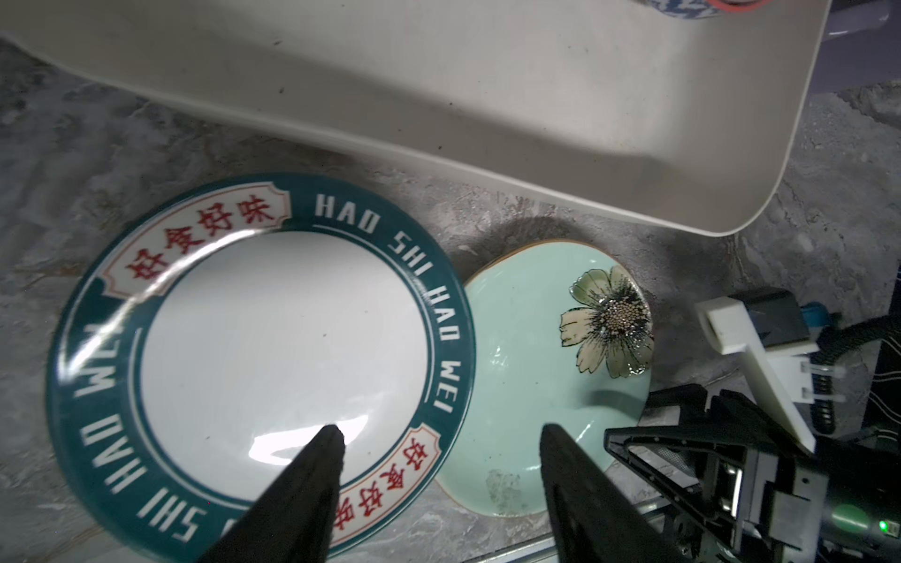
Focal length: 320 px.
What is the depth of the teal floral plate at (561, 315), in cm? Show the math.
Physical size ~ 21.6 cm
Edge pixels: (530, 513), (572, 241)
Apparent size = sqrt((572 - 530)**2 + (513 - 241)**2) = 275 px
Depth = focal length * physical size / apparent size = 320 * 21.6 / 275 = 25.1 cm
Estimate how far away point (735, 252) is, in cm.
30.3
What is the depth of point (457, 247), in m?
0.22
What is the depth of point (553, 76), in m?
0.21
